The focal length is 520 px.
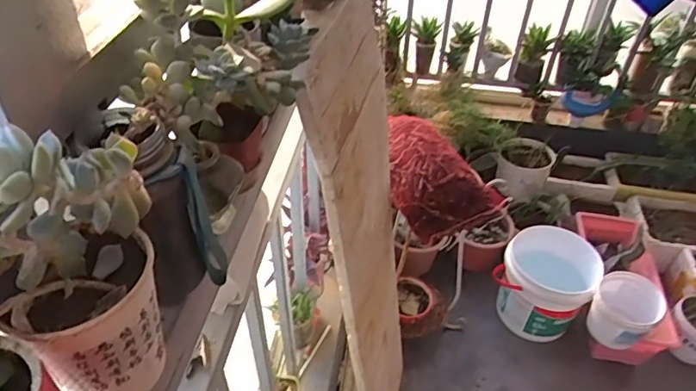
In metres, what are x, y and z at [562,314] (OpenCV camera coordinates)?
(0.619, 0.344, 1.488)

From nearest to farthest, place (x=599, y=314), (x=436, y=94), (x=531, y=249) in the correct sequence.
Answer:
(x=599, y=314), (x=531, y=249), (x=436, y=94)

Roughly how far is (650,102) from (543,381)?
1289mm

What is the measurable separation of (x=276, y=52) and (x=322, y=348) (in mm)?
903

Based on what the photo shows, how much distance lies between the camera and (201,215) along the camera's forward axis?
365 millimetres

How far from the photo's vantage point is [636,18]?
228.3cm

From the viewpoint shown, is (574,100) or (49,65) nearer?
(49,65)

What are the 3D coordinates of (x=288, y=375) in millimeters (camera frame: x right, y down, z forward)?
(-116, 354, 1012)

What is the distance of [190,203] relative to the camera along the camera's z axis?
353mm

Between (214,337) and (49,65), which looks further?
(214,337)

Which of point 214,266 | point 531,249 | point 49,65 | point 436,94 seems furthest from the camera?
point 436,94

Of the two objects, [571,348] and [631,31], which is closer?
[571,348]

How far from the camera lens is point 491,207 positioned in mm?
1068

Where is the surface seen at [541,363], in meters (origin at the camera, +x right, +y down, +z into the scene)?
(0.580, 0.505, 1.549)

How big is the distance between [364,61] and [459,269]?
3.734 ft

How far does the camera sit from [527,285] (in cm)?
144.5

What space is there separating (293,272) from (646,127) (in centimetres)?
173.4

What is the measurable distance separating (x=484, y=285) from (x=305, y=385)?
0.845 m

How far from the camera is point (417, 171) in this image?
108.8 centimetres

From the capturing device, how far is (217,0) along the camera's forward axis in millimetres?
391

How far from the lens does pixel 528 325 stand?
155.1cm

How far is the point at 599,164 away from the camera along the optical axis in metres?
2.104

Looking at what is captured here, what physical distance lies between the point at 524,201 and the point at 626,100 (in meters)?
0.679
